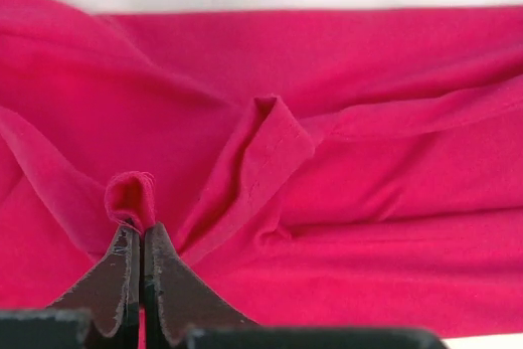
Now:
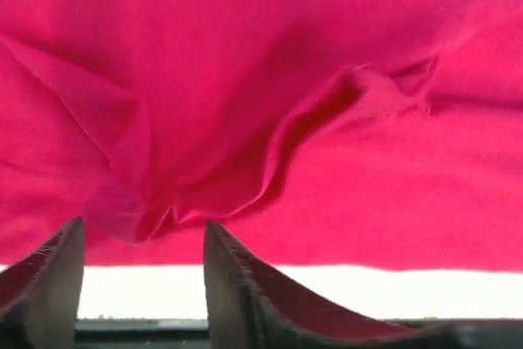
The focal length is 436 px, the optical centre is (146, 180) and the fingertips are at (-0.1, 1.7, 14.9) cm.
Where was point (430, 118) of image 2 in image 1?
[293, 241]
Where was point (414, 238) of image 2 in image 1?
[319, 322]
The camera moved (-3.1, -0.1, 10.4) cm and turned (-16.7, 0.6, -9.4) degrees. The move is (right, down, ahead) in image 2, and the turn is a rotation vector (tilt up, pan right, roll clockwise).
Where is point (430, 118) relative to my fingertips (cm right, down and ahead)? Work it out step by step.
Same point in image 1: (293, 241)
Lens distortion: small
With the camera's turn undone = (293, 241) rotated by (16.7, -0.6, 9.4) degrees = (286, 136)
Parallax in x = 286 - 430 = -144 px
Pixels from centre = 286 - 146 = 140 px
Depth = (focal length * move right - pixels from centre * move ahead) / parallax = (436 * (-3.1) - 140 * 10.4) / (-144) = (-1351.6 - 1456) / (-144) = -2807.6 / (-144) = 19.5 cm
Right of the camera: about 12.9 cm
Down from the camera: about -2.8 cm
From the fingertips = (right, down, depth) - fingertips = (12.9, -2.8, 19.5) - (-0.1, 1.7, 14.9) = (13.0, -4.5, 4.6) cm
Between the fingers? no
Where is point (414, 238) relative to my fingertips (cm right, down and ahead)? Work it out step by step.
Same point in image 1: (319, 322)
Lens distortion: small
With the camera's turn undone = (319, 322) rotated by (16.7, -0.6, 9.4) degrees = (290, 214)
Parallax in x = 290 - 414 = -124 px
Pixels from centre = 290 - 146 = 144 px
Depth = (focal length * move right - pixels from centre * move ahead) / parallax = (436 * (-3.1) - 144 * 10.4) / (-124) = (-1351.6 - 1497.6) / (-124) = -2849.2 / (-124) = 23.0 cm
Right of the camera: about 14.3 cm
Down from the camera: about 3.1 cm
From the fingertips = (right, down, depth) - fingertips = (14.3, 3.1, 23.0) - (-0.1, 1.7, 14.9) = (14.4, 1.4, 8.1) cm
Between the fingers? no
